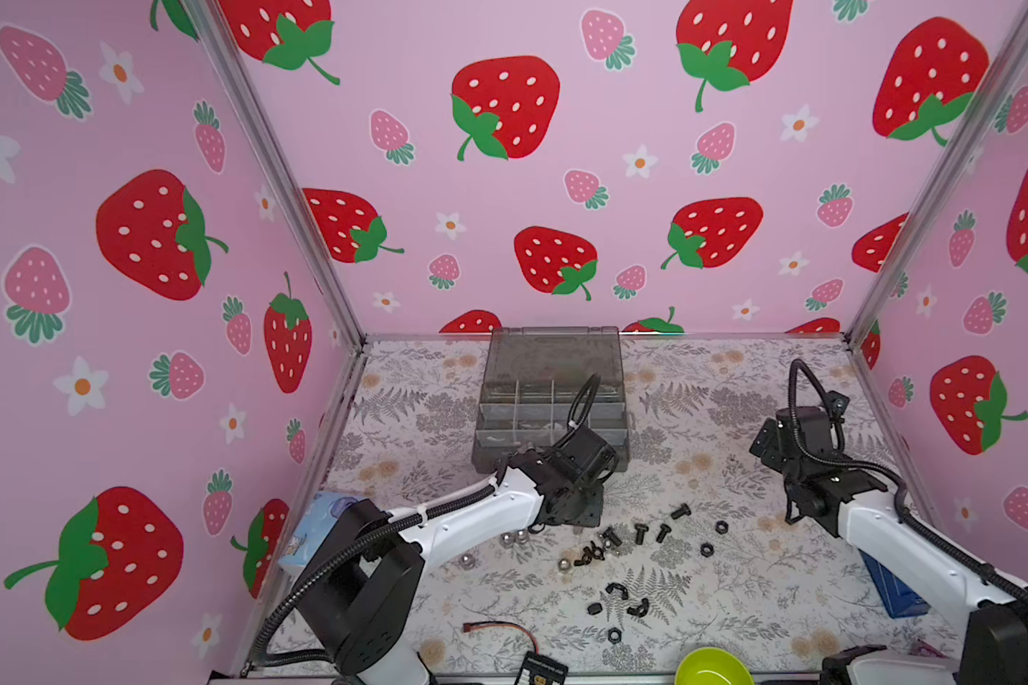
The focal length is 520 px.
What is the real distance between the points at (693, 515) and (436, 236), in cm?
74.2
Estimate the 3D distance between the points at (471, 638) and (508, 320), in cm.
69.3
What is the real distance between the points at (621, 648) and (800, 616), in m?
0.29
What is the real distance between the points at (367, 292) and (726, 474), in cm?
85.9
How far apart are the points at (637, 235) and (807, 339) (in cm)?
49.6
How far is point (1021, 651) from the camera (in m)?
0.41
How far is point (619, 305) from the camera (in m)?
1.20
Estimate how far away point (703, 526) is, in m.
0.94
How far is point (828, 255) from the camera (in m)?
1.11
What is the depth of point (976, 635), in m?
0.43
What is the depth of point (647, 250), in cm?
109.8
